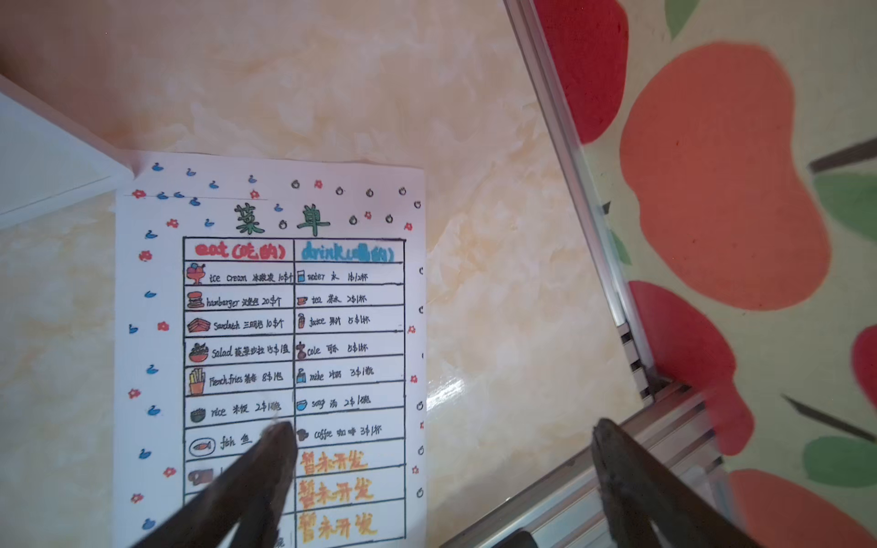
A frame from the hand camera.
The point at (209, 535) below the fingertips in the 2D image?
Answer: Yes
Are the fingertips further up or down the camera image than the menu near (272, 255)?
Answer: Down
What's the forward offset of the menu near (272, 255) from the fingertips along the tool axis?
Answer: 0.144 m
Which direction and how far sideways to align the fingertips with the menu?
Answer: Left: 0.128 m
